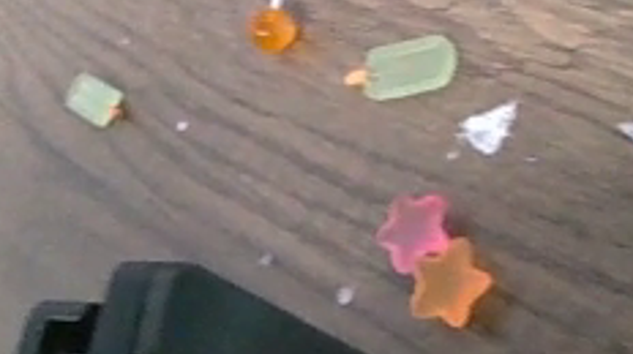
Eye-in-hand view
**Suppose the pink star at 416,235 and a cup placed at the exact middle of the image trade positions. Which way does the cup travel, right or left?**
right

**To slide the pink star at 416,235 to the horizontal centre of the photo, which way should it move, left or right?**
left

